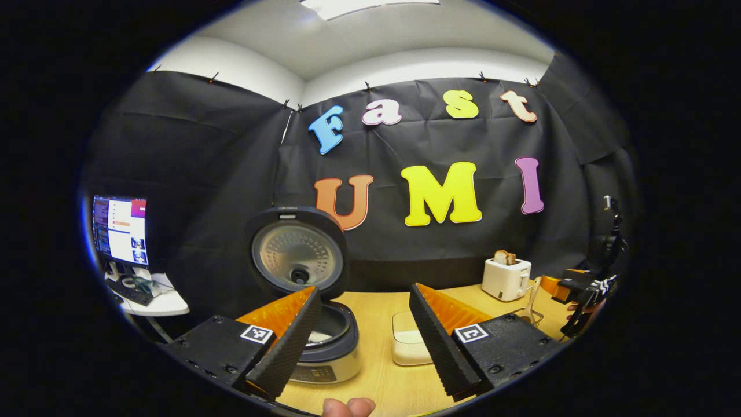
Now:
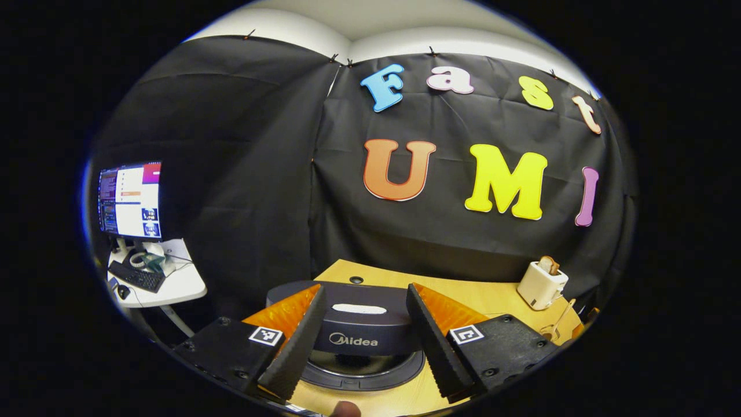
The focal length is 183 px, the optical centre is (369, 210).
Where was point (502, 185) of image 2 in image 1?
[435, 198]
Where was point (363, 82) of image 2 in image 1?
[311, 127]
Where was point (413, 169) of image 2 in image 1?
[356, 201]
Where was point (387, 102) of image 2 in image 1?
[330, 144]
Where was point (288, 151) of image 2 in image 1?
[250, 195]
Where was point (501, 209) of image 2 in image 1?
[440, 220]
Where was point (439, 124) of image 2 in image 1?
[374, 156]
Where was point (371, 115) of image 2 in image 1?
[318, 157]
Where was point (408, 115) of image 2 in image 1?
[348, 153]
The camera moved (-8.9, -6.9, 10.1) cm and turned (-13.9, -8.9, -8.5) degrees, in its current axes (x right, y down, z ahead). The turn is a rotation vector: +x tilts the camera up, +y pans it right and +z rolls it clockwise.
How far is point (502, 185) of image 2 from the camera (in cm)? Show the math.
Match in image 1: (435, 198)
Lens distortion: too large to triangulate
Depth by eye ≈ 53.9 cm
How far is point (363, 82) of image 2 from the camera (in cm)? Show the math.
Match in image 1: (311, 127)
Lens distortion: too large to triangulate
Depth by eye ≈ 81.5 cm
